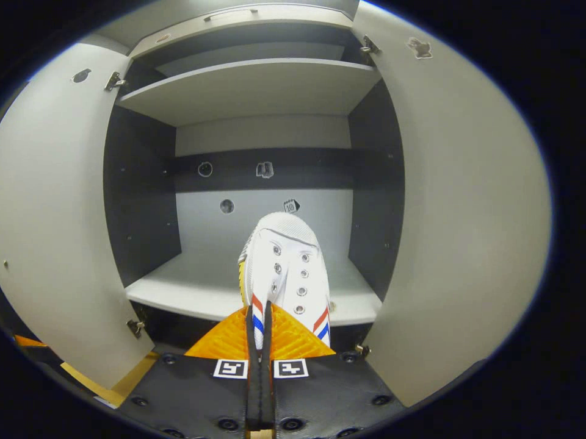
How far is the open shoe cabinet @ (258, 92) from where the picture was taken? approx. 32.2 cm
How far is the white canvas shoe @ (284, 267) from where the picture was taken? approx. 16.7 cm
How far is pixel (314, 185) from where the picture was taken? approx. 50.0 cm
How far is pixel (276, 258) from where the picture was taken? approx. 16.4 cm
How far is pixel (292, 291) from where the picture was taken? approx. 15.9 cm
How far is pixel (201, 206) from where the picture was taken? approx. 48.9 cm
